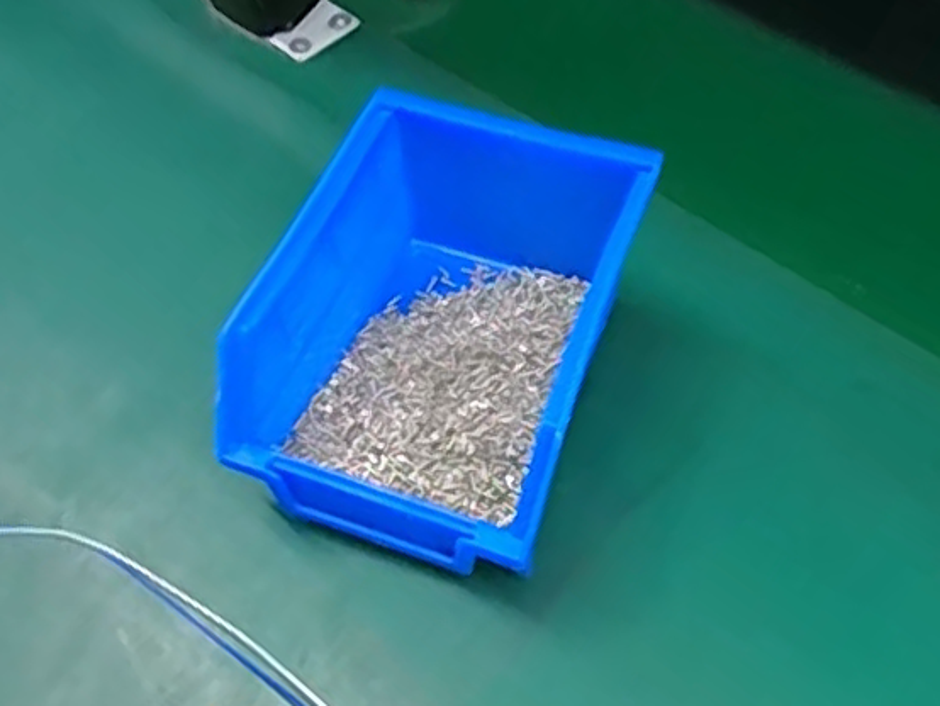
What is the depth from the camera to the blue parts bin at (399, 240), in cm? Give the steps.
Edge pixels: (492, 115), (353, 537)
Actual size parallel to the image plane ≈ 15.3 cm
Apparent size = sqrt((492 - 353)^2 + (537 - 115)^2) = 444 px
Focal length ≈ 980 px
Distance = focal length * actual size / apparent size = 980 * 15.3 / 444 = 33.8 cm
